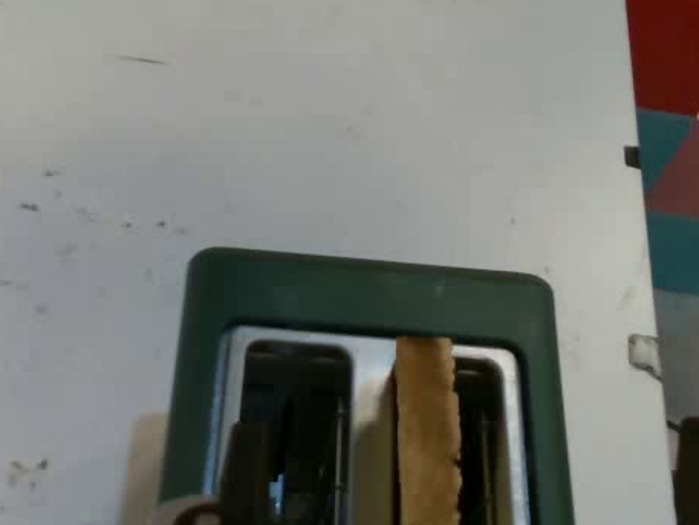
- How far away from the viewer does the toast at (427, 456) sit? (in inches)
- 8.9 in
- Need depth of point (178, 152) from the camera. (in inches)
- 20.4 in
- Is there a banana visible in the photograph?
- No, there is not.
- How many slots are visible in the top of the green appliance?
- There are two slots visible.
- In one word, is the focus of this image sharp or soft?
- Soft
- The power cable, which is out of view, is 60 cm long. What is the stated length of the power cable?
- 60 cm
